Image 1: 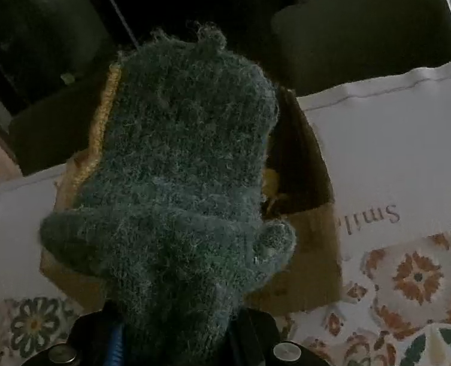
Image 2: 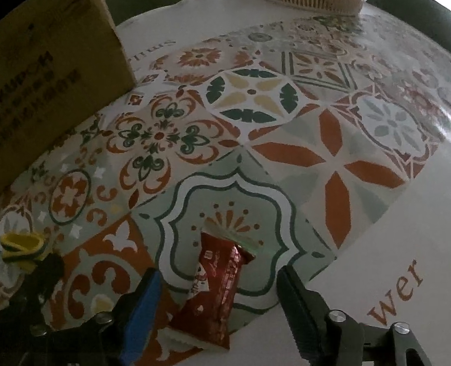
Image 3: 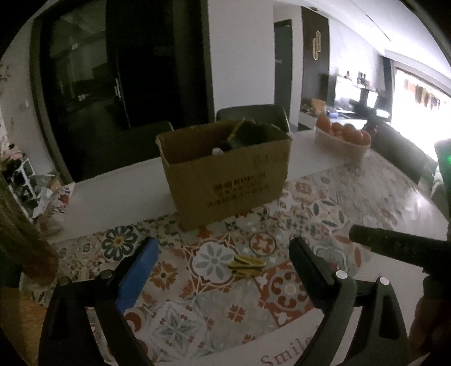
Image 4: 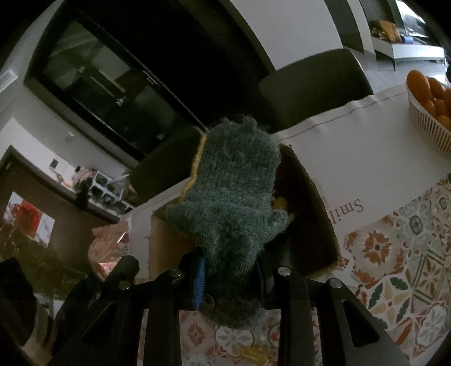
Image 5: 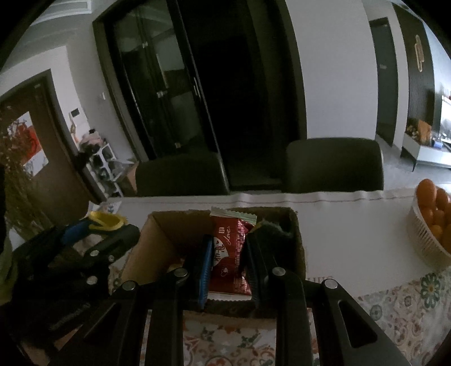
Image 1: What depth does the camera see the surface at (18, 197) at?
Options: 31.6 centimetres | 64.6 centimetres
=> 64.6 centimetres
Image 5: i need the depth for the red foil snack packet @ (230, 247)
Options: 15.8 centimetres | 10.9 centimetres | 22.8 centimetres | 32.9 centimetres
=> 10.9 centimetres
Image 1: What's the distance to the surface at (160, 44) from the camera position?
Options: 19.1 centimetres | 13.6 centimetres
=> 13.6 centimetres
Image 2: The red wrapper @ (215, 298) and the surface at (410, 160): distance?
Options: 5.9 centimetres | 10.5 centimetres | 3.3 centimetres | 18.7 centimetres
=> 18.7 centimetres
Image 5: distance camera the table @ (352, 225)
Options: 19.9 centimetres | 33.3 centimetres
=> 33.3 centimetres
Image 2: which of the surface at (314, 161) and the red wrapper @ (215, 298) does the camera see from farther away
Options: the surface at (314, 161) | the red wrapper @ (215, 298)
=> the surface at (314, 161)
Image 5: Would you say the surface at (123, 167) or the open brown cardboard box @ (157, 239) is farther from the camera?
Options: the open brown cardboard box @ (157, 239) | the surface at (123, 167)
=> the surface at (123, 167)
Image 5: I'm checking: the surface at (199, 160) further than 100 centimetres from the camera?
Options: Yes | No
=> No
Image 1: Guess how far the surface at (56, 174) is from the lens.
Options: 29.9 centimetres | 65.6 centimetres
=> 65.6 centimetres
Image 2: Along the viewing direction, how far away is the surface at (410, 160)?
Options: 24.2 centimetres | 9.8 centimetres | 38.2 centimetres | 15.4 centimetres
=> 15.4 centimetres
